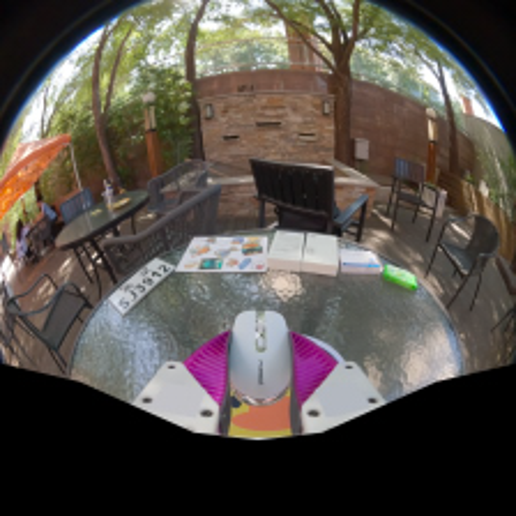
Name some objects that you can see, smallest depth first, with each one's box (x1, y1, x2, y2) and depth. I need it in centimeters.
- glass patio table: [69, 270, 463, 403]; 25.6 cm
- green pack: [382, 265, 417, 290]; 38.3 cm
- open white book: [341, 249, 382, 274]; 41.9 cm
- open white book: [302, 233, 339, 276]; 43.9 cm
- open white book: [267, 230, 304, 272]; 44.9 cm
- sticker sheet: [175, 235, 267, 272]; 49.7 cm
- black metal chair: [101, 184, 221, 279]; 71.9 cm
- black wooden chair: [249, 159, 369, 242]; 91.9 cm
- lamp post: [143, 92, 161, 177]; 219.3 cm
- black metal chair: [387, 159, 438, 242]; 301.3 cm

